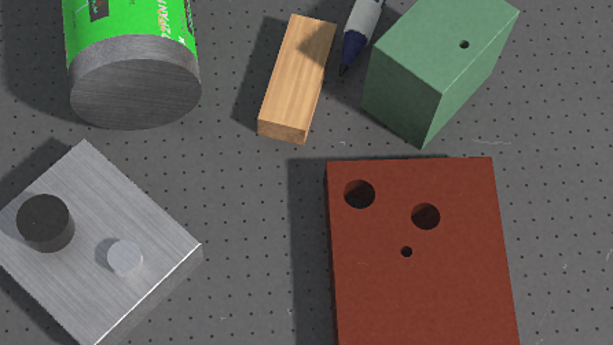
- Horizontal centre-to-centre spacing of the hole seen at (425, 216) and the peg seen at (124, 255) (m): 0.15 m
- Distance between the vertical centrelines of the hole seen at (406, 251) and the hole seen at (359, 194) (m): 0.04 m
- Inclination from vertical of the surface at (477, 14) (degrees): 90°
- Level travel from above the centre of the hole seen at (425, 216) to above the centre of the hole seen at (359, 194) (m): 0.04 m
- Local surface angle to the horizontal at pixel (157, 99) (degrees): 90°
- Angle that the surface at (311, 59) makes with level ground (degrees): 0°
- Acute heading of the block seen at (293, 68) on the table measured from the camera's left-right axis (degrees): 75°
